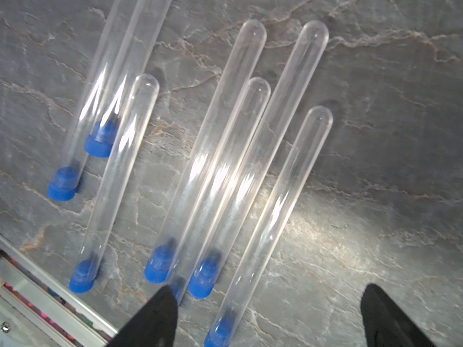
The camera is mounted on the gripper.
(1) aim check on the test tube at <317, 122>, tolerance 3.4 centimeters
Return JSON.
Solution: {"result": false}
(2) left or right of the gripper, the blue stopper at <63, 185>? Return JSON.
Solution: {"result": "left"}
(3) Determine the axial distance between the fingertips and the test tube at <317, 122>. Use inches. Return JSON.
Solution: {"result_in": 2.5}
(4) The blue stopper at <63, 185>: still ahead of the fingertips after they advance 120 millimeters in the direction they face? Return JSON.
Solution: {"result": false}
